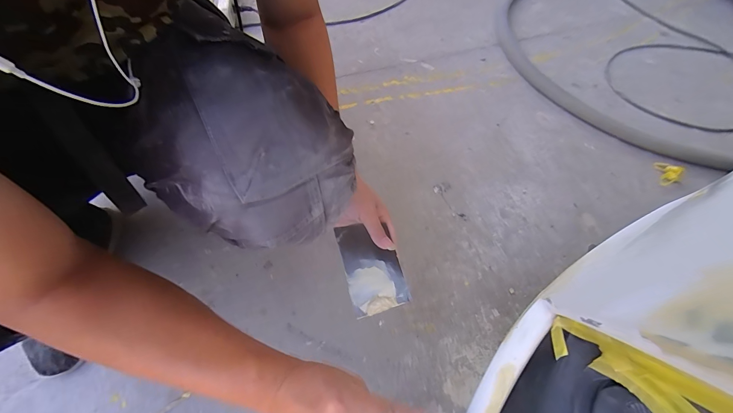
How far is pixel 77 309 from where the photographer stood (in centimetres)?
25.9

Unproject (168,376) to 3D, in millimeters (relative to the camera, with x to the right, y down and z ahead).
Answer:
(-176, 152, 284)

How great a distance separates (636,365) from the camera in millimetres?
177

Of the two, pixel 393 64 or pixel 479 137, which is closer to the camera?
pixel 479 137

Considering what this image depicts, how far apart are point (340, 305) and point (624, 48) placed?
0.985 metres

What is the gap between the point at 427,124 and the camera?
73.8cm

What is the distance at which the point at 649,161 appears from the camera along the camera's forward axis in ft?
2.239

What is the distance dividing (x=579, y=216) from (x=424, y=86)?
0.449m

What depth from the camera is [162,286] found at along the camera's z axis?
314 mm

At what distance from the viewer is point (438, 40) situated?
2.841 ft

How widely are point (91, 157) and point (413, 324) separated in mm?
506

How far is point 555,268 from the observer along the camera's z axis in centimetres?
57.7

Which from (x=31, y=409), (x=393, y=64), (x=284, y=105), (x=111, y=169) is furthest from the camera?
(x=393, y=64)

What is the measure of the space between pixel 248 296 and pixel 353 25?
2.490 feet

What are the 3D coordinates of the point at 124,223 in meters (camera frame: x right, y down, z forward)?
(-0.452, 0.032, 0.594)

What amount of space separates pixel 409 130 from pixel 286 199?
0.540 metres

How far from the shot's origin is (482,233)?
61.1cm

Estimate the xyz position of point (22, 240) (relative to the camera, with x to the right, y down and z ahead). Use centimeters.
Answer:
(-24.8, 2.5, 22.9)

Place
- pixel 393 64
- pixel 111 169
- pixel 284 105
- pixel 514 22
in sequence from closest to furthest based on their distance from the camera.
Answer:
pixel 284 105, pixel 111 169, pixel 393 64, pixel 514 22

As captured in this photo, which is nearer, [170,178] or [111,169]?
[170,178]

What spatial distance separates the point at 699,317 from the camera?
0.138 meters

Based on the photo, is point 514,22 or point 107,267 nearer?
point 107,267

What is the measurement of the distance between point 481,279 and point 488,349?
11.6cm
